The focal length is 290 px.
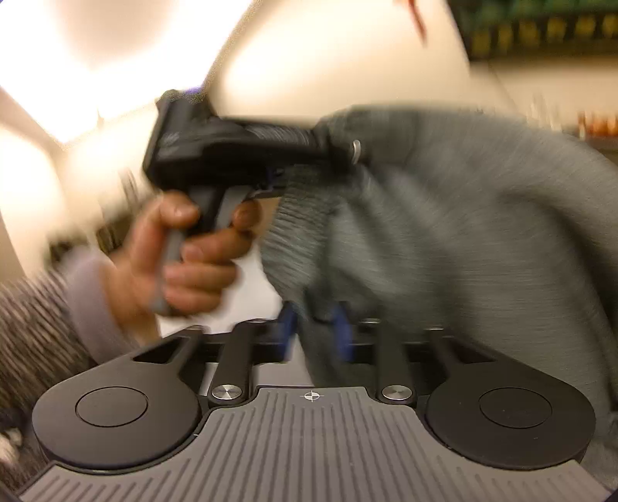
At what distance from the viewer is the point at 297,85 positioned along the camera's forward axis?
99.89 inches

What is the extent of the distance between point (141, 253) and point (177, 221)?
0.057 m

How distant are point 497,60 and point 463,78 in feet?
0.976

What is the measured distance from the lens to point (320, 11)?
1.806 metres

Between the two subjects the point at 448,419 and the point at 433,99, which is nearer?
the point at 448,419

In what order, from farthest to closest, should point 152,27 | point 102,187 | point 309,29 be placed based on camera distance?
point 102,187 > point 309,29 > point 152,27

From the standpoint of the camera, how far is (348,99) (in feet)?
7.095

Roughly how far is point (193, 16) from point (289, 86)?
1268mm

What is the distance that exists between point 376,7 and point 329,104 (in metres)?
1.046

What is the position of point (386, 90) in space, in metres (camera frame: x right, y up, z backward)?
(0.512, 1.162, -1.828)

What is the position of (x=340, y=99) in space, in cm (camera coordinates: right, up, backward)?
(20.8, 128.6, -223.6)

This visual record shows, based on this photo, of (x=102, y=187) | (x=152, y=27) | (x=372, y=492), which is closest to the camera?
(x=372, y=492)

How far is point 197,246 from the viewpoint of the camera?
209mm

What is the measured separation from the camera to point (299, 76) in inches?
96.46

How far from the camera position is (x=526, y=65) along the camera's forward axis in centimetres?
96.1

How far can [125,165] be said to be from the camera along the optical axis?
8.225 ft

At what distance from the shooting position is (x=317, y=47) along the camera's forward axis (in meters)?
2.076

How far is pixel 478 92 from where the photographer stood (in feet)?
4.257

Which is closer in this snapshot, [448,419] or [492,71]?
[448,419]

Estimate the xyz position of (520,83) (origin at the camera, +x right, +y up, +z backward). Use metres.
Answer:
(1.096, 0.892, -1.053)

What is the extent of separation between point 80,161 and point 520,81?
12.402 ft

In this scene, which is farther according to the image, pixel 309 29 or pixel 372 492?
pixel 309 29

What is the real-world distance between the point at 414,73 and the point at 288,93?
153.1 cm
